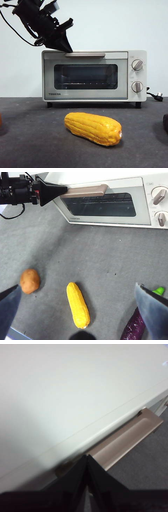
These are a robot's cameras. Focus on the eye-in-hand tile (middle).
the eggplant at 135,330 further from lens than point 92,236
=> no
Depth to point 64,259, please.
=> 58.3cm
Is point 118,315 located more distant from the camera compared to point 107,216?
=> no
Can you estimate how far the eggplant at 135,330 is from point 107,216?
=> 31.8cm
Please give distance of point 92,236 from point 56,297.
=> 24.0cm
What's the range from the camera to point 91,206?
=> 50.1cm
